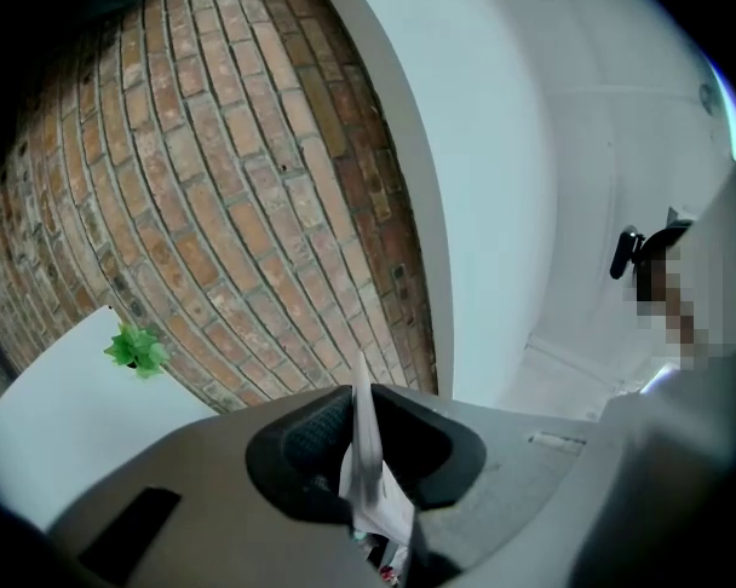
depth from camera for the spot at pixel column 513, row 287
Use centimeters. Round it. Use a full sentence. The spot at pixel column 513, row 287 is at a depth of 71 cm.
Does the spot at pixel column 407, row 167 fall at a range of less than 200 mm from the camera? No
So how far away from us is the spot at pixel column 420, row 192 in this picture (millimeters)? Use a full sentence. The range from the camera to the spot at pixel column 420, row 192 is 374 mm.
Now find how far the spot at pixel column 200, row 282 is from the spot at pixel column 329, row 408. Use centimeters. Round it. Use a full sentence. In the real scene, the spot at pixel column 329, row 408 and the spot at pixel column 200, row 282 are separated by 37 cm, point to point.
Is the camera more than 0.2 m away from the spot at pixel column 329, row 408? No
